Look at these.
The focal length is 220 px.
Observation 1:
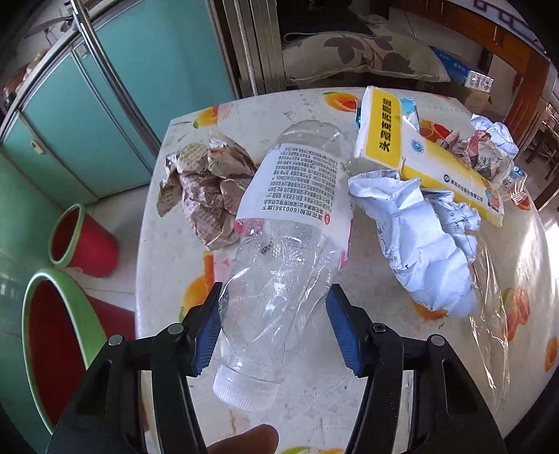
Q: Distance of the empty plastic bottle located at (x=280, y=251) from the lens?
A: 9.3 centimeters
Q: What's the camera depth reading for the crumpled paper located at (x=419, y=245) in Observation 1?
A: 9.8 centimeters
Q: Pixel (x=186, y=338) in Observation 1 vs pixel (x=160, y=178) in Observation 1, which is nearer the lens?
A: pixel (x=186, y=338) in Observation 1
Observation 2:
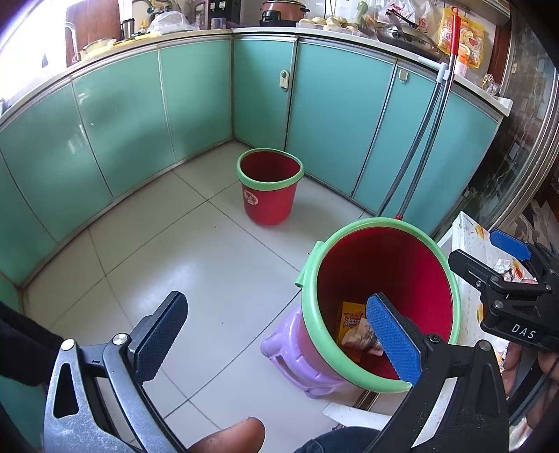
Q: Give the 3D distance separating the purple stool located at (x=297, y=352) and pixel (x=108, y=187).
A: 105.9 centimeters
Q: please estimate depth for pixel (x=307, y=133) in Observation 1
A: 12.1 centimeters
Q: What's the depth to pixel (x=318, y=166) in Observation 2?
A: 100.4 centimeters
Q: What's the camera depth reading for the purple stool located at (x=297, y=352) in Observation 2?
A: 38.9 centimeters
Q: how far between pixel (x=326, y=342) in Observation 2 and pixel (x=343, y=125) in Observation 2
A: 83.8 centimeters
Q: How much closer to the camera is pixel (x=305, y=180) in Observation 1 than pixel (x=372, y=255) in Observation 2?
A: 23.8 centimeters
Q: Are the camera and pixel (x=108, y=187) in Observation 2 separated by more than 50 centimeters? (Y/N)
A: Y
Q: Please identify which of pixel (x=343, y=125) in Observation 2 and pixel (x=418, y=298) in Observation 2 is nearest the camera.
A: pixel (x=418, y=298) in Observation 2
